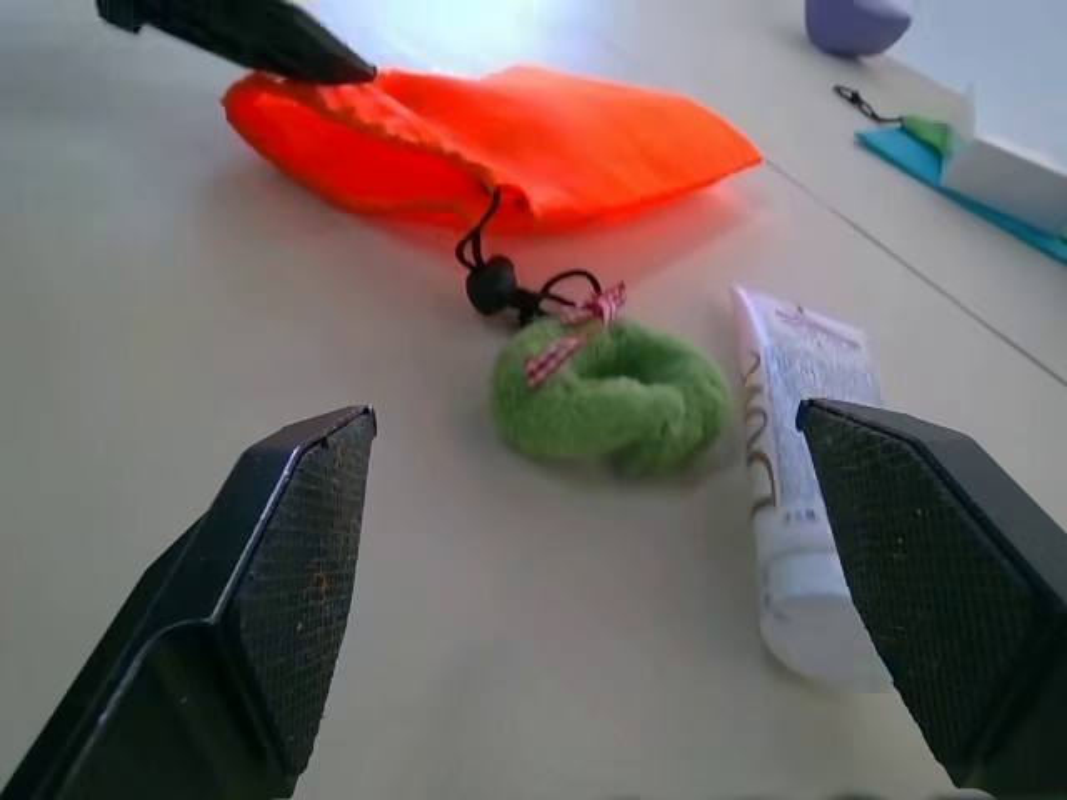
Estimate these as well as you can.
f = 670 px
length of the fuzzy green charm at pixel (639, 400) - 69 millimetres
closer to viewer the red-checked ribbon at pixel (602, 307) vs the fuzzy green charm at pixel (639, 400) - the fuzzy green charm
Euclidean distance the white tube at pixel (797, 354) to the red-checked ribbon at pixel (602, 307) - 67 millimetres
